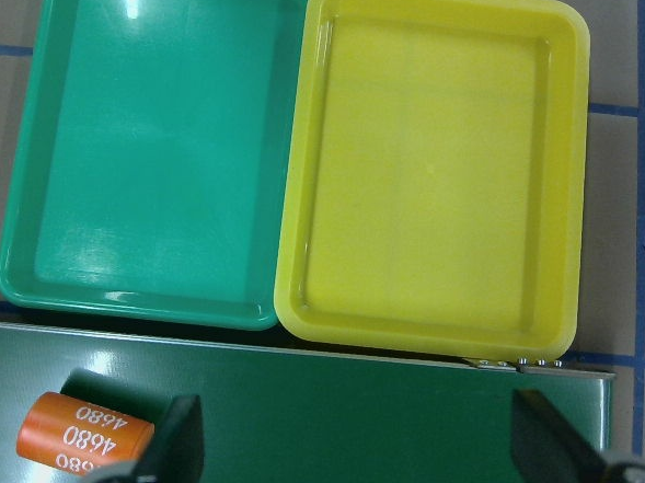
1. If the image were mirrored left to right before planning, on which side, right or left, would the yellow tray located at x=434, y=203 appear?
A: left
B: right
A: left
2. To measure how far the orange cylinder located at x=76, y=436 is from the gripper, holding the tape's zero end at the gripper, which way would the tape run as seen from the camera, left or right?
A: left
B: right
A: left
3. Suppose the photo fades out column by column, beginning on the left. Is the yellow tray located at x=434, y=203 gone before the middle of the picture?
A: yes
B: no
B: no
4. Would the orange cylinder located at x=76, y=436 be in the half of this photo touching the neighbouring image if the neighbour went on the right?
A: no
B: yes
A: no
